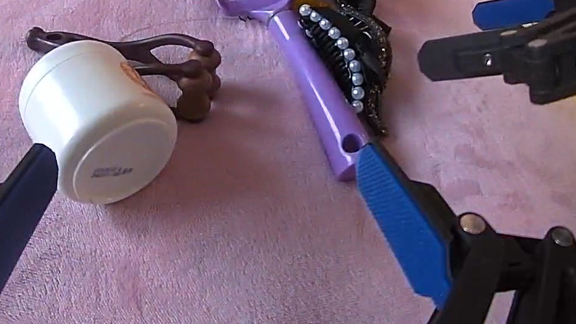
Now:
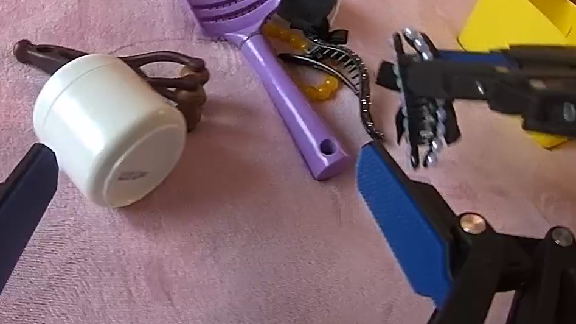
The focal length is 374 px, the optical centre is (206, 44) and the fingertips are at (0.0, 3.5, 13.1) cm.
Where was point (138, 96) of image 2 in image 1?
[116, 86]
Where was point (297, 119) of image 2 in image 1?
[322, 109]
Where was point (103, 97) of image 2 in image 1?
[79, 85]
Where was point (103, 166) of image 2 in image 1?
[70, 159]
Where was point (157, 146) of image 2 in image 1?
[137, 140]
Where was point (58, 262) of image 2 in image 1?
[32, 256]
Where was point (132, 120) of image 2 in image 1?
[102, 112]
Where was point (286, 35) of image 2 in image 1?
[321, 11]
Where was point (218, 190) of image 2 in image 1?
[219, 191]
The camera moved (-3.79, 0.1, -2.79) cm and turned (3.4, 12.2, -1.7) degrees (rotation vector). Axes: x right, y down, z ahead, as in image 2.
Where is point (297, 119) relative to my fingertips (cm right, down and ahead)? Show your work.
Same point in image 1: (322, 109)
Lens distortion: small
Without the rotation = (322, 109) rotated by (-3.4, -12.2, 1.7) degrees = (238, 131)
Shift in x = 238 - 297 = -59 px
Pixels from centre = 238 - 206 = 32 px
Depth = (focal length * move right - pixels from centre * move ahead) / shift = (374 * (-3.79) - 32 * (-2.79)) / (-59) = (-1417.46 - (-89.28)) / (-59) = -1328.18 / (-59) = 22.5 cm
Right of the camera ~ 5.7 cm
Down from the camera ~ 4.7 cm
From the fingertips = (right, down, depth) - fingertips = (5.7, 4.7, 22.5) - (0.0, 3.5, 13.1) = (5.7, 1.2, 9.4) cm
Is that point where the fingertips would close? no
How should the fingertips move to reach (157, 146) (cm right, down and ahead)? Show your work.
Same point in image 1: (137, 140)
Lens distortion: small
Without the rotation = (137, 140) rotated by (-3.4, -12.2, 1.7) degrees = (44, 168)
Shift in x = 44 - 157 = -113 px
Pixels from centre = 44 - 206 = -162 px
Depth = (focal length * move right - pixels from centre * move ahead) / shift = (374 * (-3.79) - (-162) * (-2.79)) / (-113) = (-1417.46 - 451.98) / (-113) = -1869.44 / (-113) = 16.5 cm
Right of the camera ~ -2.2 cm
Down from the camera ~ 4.7 cm
From the fingertips = (right, down, depth) - fingertips = (-2.2, 4.7, 16.5) - (0.0, 3.5, 13.1) = (-2.2, 1.2, 3.4) cm
Is that point where the fingertips would close? no
